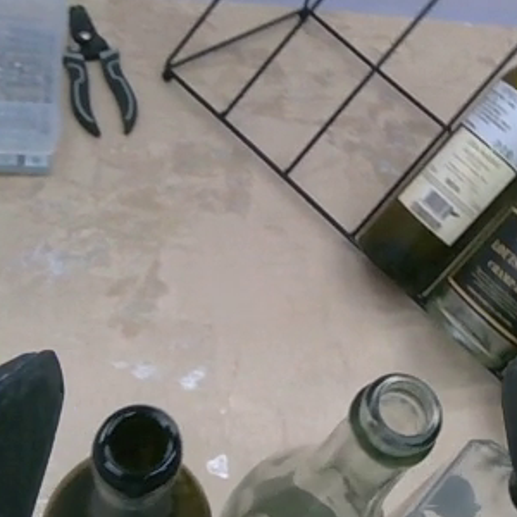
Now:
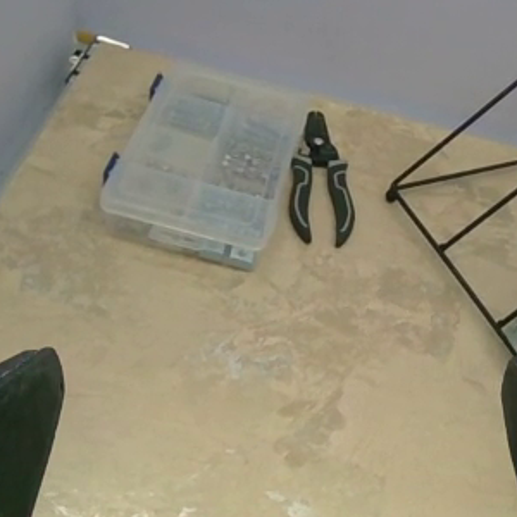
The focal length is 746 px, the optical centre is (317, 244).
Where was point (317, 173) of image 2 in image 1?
[92, 67]
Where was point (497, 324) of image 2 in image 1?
[284, 173]
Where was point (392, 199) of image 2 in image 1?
[168, 77]
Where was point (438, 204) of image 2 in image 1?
[213, 74]
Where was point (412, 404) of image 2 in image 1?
[224, 258]
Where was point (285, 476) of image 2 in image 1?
[125, 346]
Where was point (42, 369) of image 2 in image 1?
on the gripper
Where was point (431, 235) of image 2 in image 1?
[211, 105]
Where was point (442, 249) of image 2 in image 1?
[223, 115]
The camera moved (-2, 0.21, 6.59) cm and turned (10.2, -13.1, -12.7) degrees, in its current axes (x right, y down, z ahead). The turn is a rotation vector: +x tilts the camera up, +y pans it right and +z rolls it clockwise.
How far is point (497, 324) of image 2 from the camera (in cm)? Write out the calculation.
Same point in image 1: (284, 173)
Lens distortion: small
Corrected for the turn = (284, 173) rotated by (-10.2, 13.1, 12.7) degrees = (457, 319)
Parallax in x = 457 - 497 = -40 px
Pixels from centre = 457 - 317 = 140 px
Depth = (focal length * move right - pixels from centre * move ahead) / parallax = (746 * (-2) - 140 * 6.59) / (-40) = (-1492 - 922.6) / (-40) = -2414.6 / (-40) = 60.4 cm
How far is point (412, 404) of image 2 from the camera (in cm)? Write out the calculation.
Same point in image 1: (224, 258)
Lens distortion: small
Corrected for the turn = (224, 258) rotated by (-10.2, 13.1, 12.7) degrees = (378, 390)
Parallax in x = 378 - 412 = -34 px
Pixels from centre = 378 - 317 = 61 px
Depth = (focal length * move right - pixels from centre * move ahead) / parallax = (746 * (-2) - 61 * 6.59) / (-34) = (-1492 - 401.99) / (-34) = -1893.99 / (-34) = 55.7 cm
